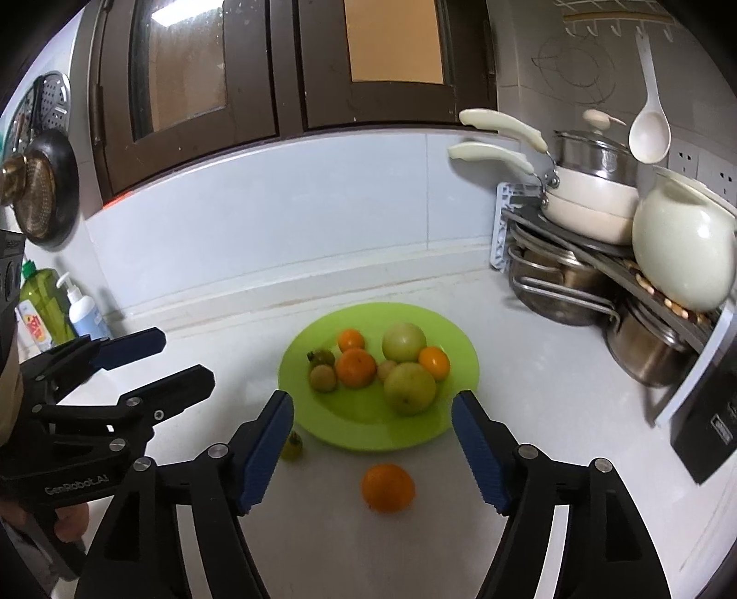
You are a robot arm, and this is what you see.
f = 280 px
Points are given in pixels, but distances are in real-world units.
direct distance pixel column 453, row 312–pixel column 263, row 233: 30.4 centimetres
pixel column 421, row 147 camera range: 36.4 centimetres
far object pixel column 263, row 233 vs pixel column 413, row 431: pixel column 263, row 233
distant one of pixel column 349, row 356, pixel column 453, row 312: pixel column 453, row 312
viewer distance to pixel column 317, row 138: 33.9 centimetres
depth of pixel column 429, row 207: 42.5 centimetres
